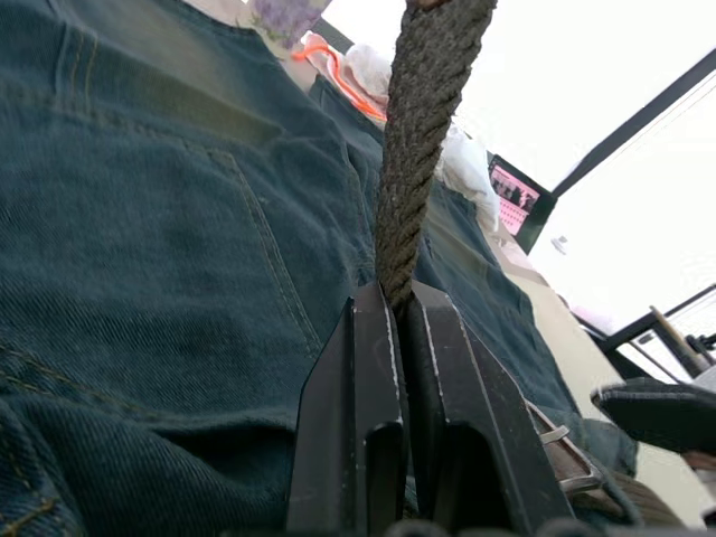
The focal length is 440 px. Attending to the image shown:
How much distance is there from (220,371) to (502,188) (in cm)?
99.0

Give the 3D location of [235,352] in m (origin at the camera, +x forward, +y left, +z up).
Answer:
(0.164, 0.045, -0.033)

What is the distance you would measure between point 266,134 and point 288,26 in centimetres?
21.0

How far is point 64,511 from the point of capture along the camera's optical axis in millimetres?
88

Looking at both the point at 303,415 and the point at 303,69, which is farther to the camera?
the point at 303,69

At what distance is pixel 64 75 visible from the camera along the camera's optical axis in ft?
0.672

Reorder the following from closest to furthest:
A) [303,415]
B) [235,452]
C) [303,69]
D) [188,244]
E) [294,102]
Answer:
[303,415] < [235,452] < [188,244] < [294,102] < [303,69]

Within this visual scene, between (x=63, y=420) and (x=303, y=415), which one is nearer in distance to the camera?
(x=303, y=415)

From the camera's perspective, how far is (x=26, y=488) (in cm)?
8.7

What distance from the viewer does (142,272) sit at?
16.0 centimetres

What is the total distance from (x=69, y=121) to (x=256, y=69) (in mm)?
219

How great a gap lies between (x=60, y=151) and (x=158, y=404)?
0.113m

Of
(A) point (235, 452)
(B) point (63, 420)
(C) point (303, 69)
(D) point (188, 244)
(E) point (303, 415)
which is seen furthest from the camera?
(C) point (303, 69)

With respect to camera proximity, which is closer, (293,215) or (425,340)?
(425,340)

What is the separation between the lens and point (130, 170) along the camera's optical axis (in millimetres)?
193

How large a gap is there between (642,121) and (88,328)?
1.495m

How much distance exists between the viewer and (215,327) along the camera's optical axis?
0.165m

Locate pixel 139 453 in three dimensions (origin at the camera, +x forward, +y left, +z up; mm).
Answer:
(108, 54, -47)

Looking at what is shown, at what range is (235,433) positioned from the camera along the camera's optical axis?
0.138 meters

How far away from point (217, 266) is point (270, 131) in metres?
0.156

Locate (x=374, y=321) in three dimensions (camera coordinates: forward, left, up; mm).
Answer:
(74, -3, -9)

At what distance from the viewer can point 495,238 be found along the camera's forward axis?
61.9 cm

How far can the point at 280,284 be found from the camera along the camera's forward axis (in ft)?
0.687
